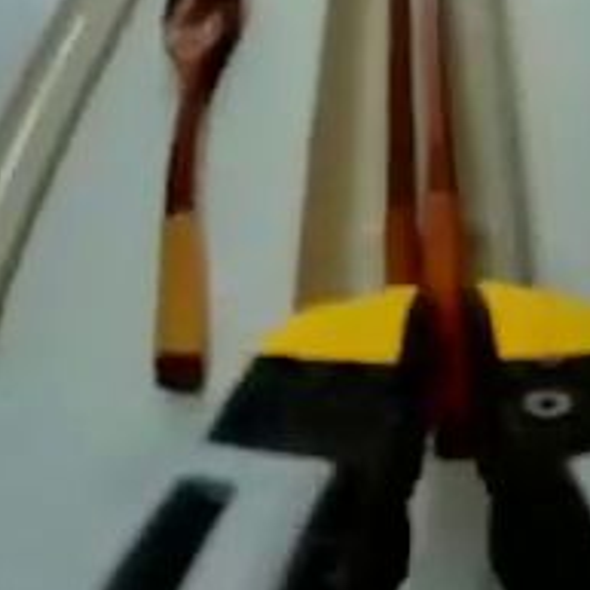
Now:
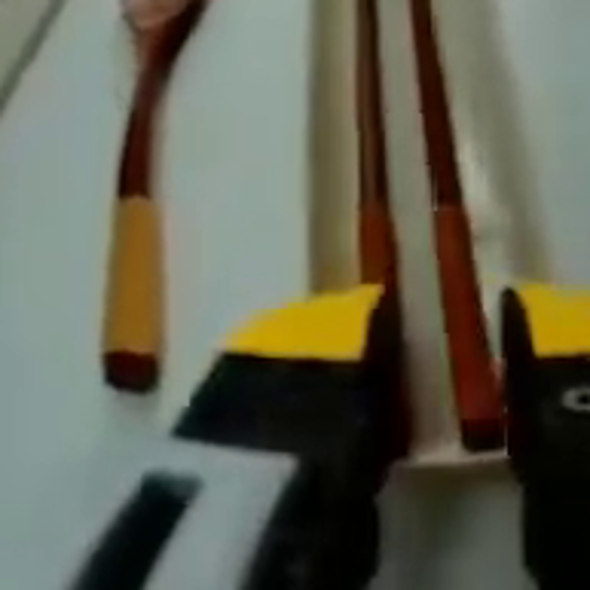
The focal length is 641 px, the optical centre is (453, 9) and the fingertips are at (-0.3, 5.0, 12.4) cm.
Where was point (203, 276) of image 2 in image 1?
[242, 282]
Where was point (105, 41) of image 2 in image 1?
[153, 74]
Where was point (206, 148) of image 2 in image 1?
[244, 164]
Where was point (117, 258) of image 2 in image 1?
[166, 270]
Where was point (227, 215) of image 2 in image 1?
[263, 222]
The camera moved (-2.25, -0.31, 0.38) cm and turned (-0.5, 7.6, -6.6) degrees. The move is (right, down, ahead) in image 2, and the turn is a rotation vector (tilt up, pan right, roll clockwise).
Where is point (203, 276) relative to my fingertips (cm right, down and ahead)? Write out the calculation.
Same point in image 1: (242, 282)
Lens distortion: significant, but it mostly cancels in the depth
Without the rotation = (242, 282) rotated by (0.5, -7.6, 6.6) degrees = (112, 259)
Parallax in x = 112 - 203 = -91 px
Pixels from centre = 112 - 453 = -341 px
Depth = (focal length · move right - pixels from centre · move ahead) / parallax = (641 · (-2.25) - (-341) · 0.38) / (-91) = (-1442.25 - (-129.58)) / (-91) = -1312.67 / (-91) = 14.4 cm
Right of the camera ≈ -6.4 cm
Down from the camera ≈ 6.8 cm
Offset = (right, down, depth) - fingertips = (-6.4, 6.8, 14.4) - (-0.3, 5.0, 12.4) = (-6.1, 1.8, 2.0) cm
If I closed now, would that point be between the fingertips? no
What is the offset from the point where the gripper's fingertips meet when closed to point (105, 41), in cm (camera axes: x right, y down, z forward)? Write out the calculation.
Same point in image 1: (153, 74)
Lens distortion: too large to triangulate
Depth by eye ≈ 21.8 cm
Right of the camera ≈ -13.3 cm
Down from the camera ≈ 1.2 cm
Offset = (right, down, depth) - fingertips = (-13.3, 1.2, 21.8) - (-0.3, 5.0, 12.4) = (-13.0, -3.8, 9.4) cm
If I closed now, would that point be between the fingertips? no
